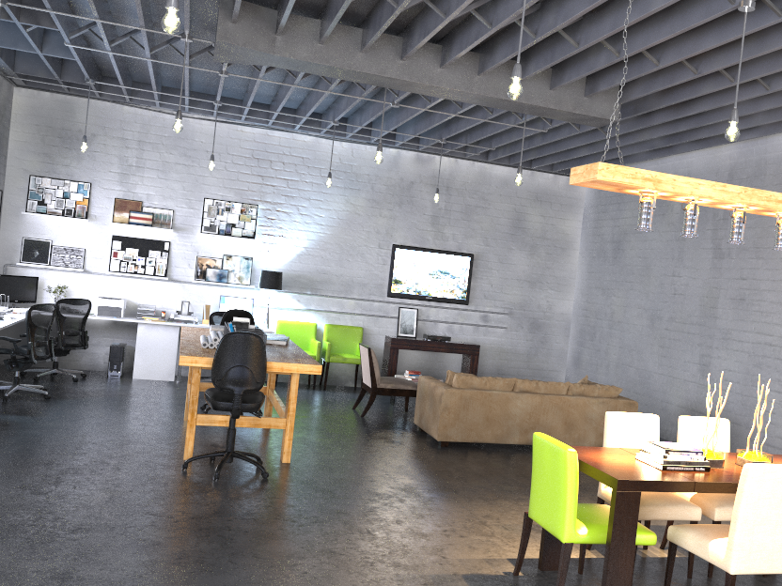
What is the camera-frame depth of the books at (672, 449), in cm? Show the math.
Edges: (643, 446), (703, 450)
Real size parallel to the image plane ≈ 35.6 cm
Apparent size = √((703 - 643)² + (450 - 446)²) = 60 px
Focal length ≈ 830 px
Distance from the camera = focal length · real size / apparent size = 830 · 35.6 / 60 = 492.5 cm
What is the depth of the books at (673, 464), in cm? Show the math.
Edges: (635, 458), (710, 469)
Real size parallel to the image plane ≈ 44.7 cm
Apparent size = √((710 - 635)² + (469 - 458)²) = 76 px
Distance from the camera = focal length · real size / apparent size = 830 · 44.7 / 76 = 488.2 cm
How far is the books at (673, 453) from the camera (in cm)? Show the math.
Edges: (639, 450), (705, 457)
Real size parallel to the image plane ≈ 39.3 cm
Apparent size = √((705 - 639)² + (457 - 450)²) = 66 px
Distance from the camera = focal length · real size / apparent size = 830 · 39.3 / 66 = 494.2 cm
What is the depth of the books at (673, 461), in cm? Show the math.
Edges: (635, 457), (710, 464)
Real size parallel to the image plane ≈ 44.4 cm
Apparent size = √((710 - 635)² + (464 - 457)²) = 75 px
Distance from the camera = focal length · real size / apparent size = 830 · 44.4 / 75 = 491.4 cm
